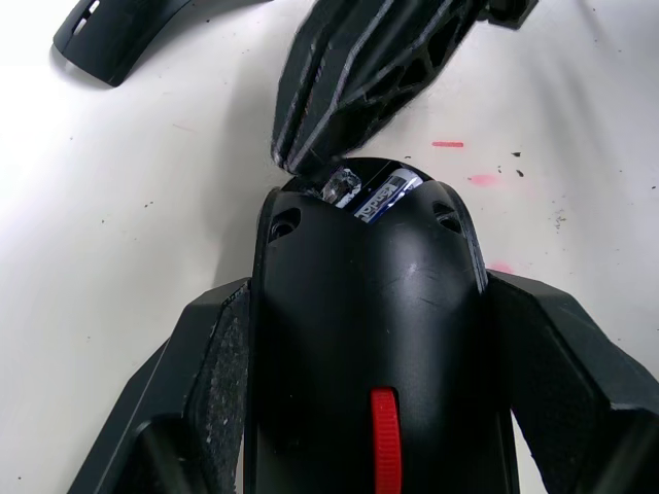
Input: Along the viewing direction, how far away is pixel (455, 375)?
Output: 8 centimeters.
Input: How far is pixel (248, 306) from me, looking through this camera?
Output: 9 centimeters.
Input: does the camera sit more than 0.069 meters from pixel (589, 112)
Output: Yes.
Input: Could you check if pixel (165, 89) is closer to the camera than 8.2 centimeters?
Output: No.
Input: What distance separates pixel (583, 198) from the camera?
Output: 13 centimeters.
